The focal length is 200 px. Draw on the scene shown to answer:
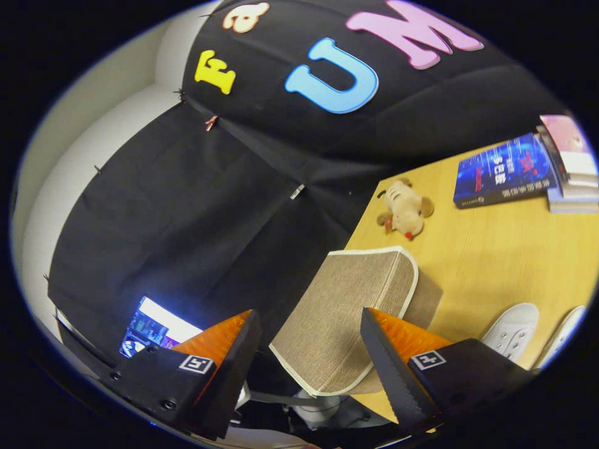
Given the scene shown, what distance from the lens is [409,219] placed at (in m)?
0.48

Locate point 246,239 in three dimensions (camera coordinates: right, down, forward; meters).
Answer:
(-0.281, 0.090, 1.049)

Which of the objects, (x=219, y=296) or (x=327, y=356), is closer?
(x=327, y=356)

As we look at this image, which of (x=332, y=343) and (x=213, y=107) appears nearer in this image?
(x=332, y=343)

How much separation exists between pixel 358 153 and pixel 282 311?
992 mm

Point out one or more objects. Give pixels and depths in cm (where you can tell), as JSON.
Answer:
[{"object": "small plush toy", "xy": [406, 209], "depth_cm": 49.9}, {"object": "storage box", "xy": [428, 299], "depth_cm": 24.9}, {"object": "blue book", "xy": [500, 171]}, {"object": "lit screen", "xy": [156, 327], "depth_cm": 63.4}, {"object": "wooden table", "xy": [500, 255]}]

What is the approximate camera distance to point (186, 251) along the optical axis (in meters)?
0.93

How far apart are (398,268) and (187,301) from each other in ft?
3.34

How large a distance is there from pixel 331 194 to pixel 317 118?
1.744 ft

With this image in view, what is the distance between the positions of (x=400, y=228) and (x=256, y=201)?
2.675 feet

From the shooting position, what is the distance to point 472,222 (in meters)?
0.34

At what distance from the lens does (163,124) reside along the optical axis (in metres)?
1.03

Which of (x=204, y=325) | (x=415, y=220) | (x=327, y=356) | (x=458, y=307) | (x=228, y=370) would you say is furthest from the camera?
(x=204, y=325)

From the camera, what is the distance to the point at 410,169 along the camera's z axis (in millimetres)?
769

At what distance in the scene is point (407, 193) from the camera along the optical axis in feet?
1.74

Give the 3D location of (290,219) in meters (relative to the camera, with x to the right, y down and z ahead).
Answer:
(-0.051, -0.031, 1.153)

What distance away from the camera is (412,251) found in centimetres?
46.2

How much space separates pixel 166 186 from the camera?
960 mm
